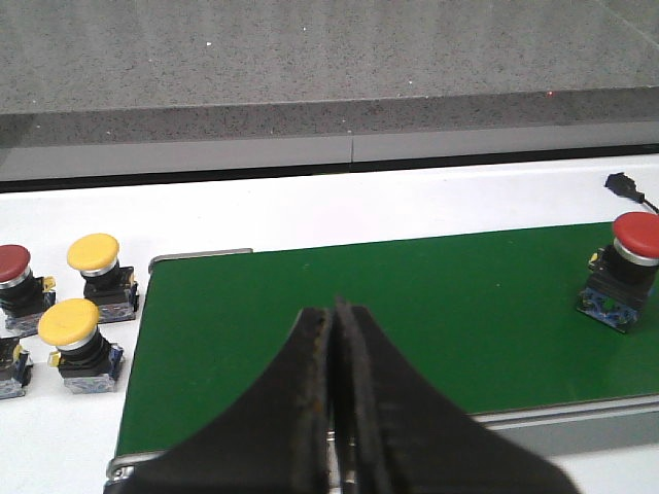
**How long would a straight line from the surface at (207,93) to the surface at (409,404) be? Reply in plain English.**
Straight-line distance, the surface at (207,93) to the surface at (409,404): 507 mm.

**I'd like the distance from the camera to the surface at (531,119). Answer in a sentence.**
The camera depth at the surface at (531,119) is 562 mm.

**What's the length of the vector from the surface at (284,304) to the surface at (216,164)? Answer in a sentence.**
The distance from the surface at (284,304) to the surface at (216,164) is 268 mm.

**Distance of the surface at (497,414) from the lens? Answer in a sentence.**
The distance from the camera to the surface at (497,414) is 298 mm.

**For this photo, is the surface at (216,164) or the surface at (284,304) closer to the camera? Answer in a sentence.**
The surface at (216,164) and the surface at (284,304) differ in depth, and the closer of them is the surface at (284,304).

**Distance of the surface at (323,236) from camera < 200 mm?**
No.

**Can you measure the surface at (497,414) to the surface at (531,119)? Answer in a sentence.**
From the surface at (497,414) to the surface at (531,119) it is 370 mm.

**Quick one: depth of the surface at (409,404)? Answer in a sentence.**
Seen from the camera, the surface at (409,404) lies at a depth of 72 mm.

